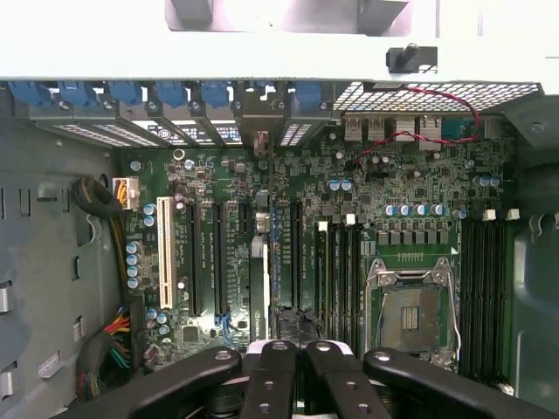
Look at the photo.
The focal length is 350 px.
### Please report the distance between the lens and the surface at (239, 312).
11.0 inches.

### How far does the motherboard at (410, 175) lie from the point of view of this shot?
11.0 inches.

### Find the distance between the point at (259, 289) and the camera.
8.1 inches.

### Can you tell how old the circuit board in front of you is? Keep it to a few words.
No, its age can't be seen.

### I want to know how far the surface at (179, 212) is from the camera.
10.7 inches.

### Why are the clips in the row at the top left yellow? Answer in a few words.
They're blue, not yellow.

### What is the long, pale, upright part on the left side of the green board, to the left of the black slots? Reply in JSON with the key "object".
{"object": "white expansion slot"}

